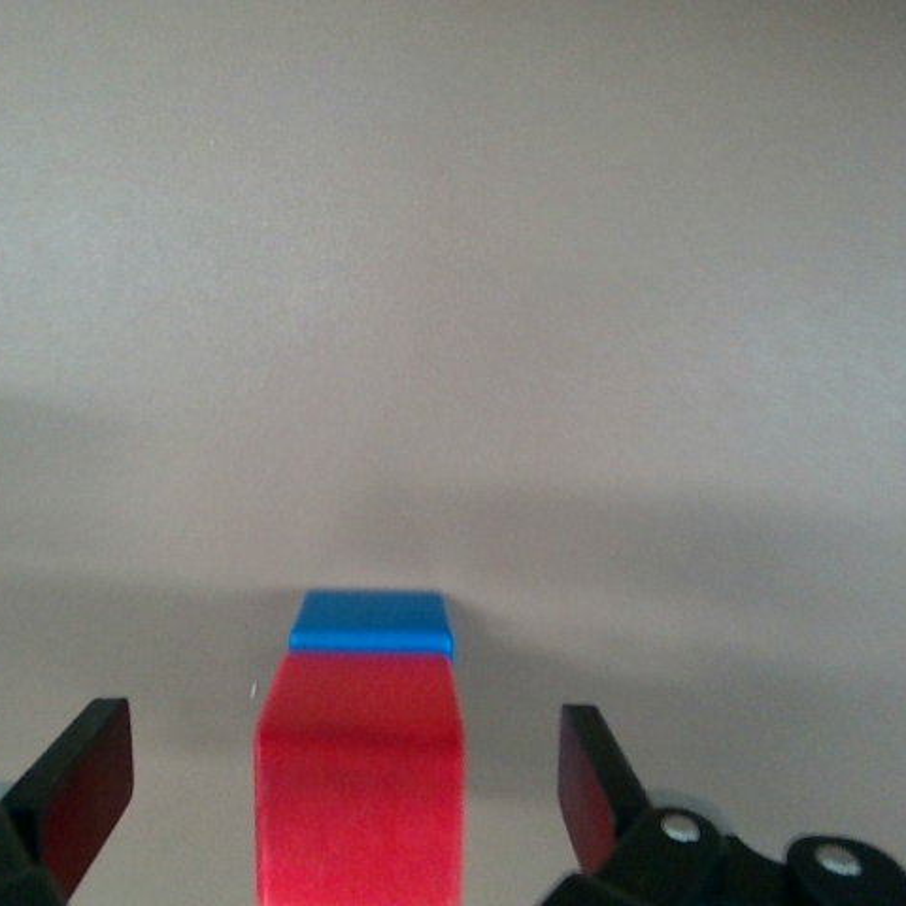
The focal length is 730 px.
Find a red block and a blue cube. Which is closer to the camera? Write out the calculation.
Red block: pixel (361, 795), depth ≈ 16.7 cm
Blue cube: pixel (372, 623), depth ≈ 23.1 cm
Depths: 16.7 < 23.1
Closer: red block
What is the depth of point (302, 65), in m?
0.250
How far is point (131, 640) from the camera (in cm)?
27.1
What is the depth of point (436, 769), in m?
0.167
